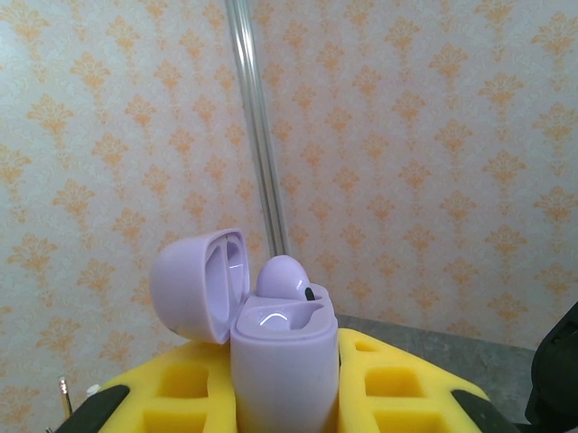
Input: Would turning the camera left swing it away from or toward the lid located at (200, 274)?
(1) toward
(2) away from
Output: (1) toward
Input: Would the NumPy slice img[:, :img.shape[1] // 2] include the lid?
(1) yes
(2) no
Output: (1) yes
